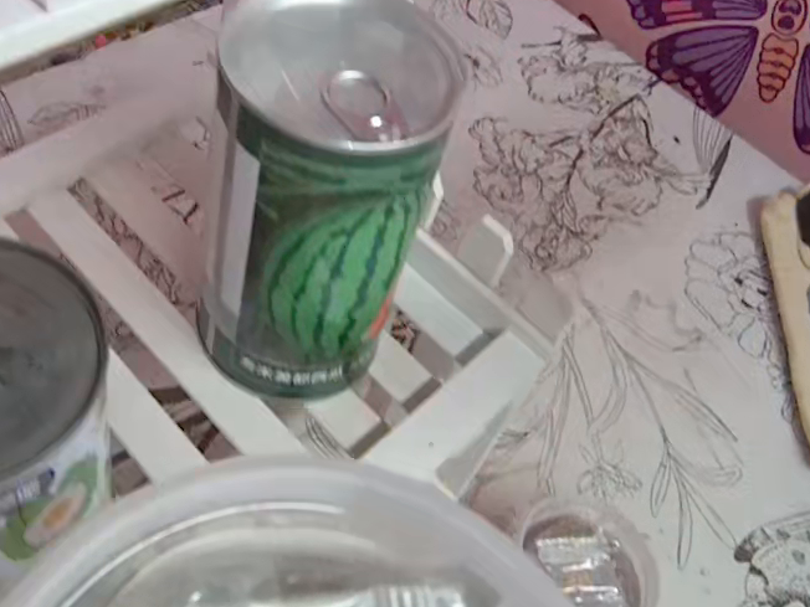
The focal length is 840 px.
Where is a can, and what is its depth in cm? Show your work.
Pixel: (342, 67)
Opposite edges: (217, 161), (423, 220)
Apparent size = √((423 − 217)² + (220 − 161)²) = 214 px
Real size ≈ 6.3 cm
Distance = focal length × real size / apparent size = 840 × 6.3 / 214 = 24.7 cm
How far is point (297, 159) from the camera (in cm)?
22.7
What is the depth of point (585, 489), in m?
0.47
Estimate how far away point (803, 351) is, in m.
0.54
